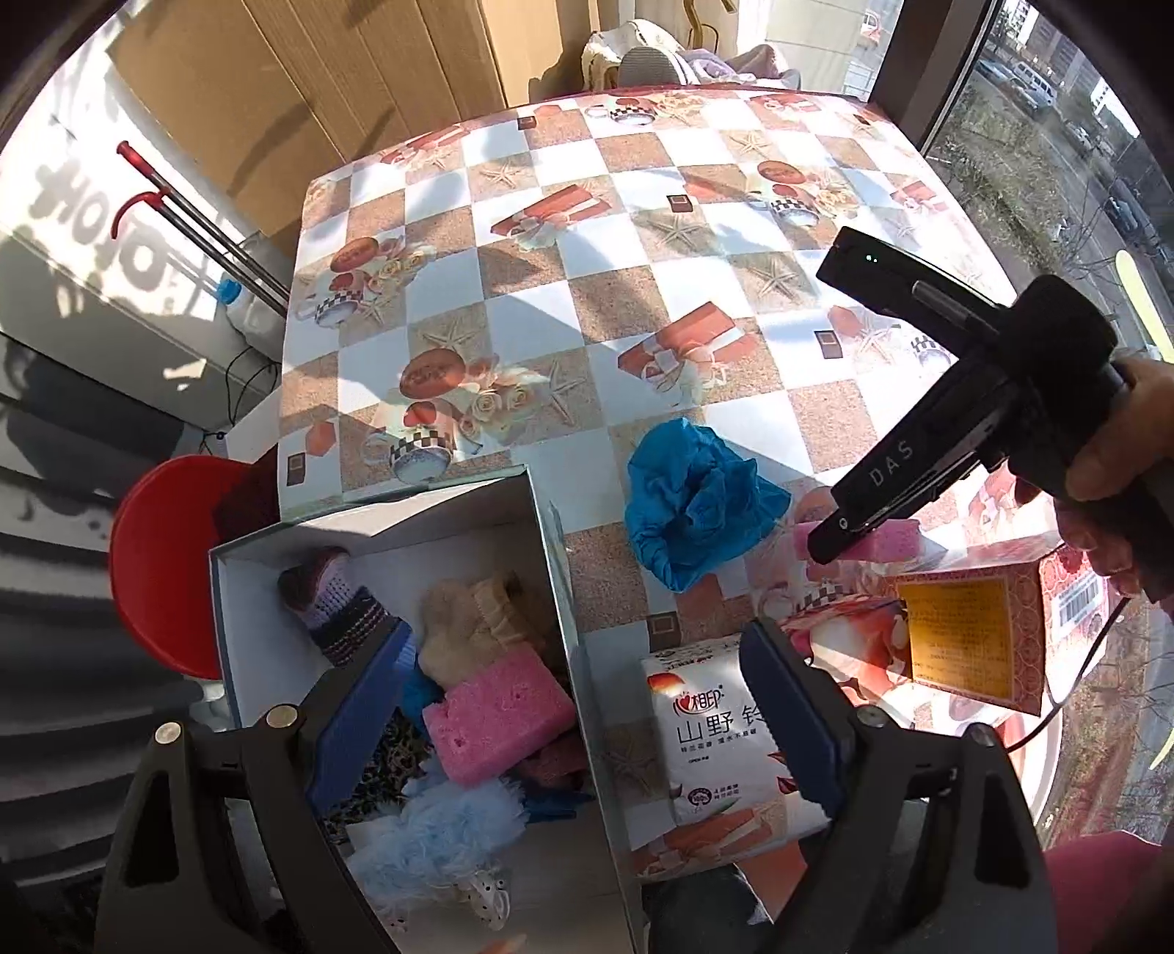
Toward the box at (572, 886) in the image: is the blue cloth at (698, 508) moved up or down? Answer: down
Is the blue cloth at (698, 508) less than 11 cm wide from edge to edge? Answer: yes
